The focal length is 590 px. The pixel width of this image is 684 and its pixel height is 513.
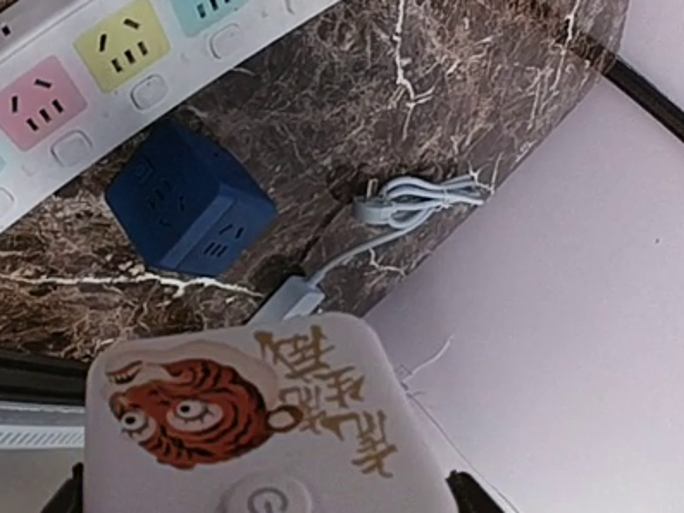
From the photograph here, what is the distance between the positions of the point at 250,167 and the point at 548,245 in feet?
2.03

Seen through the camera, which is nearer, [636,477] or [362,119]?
[362,119]

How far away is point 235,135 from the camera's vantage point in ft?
1.15

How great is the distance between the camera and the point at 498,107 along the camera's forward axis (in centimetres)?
61.2

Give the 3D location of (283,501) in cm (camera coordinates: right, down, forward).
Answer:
(-0.8, 3.5, 8.0)

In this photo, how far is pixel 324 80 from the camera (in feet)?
1.22

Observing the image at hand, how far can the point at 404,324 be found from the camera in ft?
2.96

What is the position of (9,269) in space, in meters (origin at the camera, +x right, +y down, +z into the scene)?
(-0.188, 0.011, 0.299)

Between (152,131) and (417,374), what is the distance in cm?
66.7

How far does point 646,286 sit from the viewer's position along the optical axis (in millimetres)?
823

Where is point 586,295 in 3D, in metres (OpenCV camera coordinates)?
(0.370, 0.063, 0.844)

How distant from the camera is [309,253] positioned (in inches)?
22.02

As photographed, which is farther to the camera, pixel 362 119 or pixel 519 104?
pixel 519 104

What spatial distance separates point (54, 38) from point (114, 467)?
0.542 ft

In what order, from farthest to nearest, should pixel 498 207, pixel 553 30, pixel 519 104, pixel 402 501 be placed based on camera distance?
pixel 498 207 > pixel 519 104 > pixel 553 30 > pixel 402 501

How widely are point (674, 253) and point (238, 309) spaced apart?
67.3 cm

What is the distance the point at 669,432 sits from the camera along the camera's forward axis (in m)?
0.76

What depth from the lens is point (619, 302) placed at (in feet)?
2.72

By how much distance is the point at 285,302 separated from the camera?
56.2cm

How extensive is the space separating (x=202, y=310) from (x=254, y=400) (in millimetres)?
416

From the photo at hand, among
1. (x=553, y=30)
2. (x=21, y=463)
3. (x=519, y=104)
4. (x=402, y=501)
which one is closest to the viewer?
(x=402, y=501)

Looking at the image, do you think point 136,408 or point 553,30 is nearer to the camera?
point 136,408

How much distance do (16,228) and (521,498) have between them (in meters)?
0.77
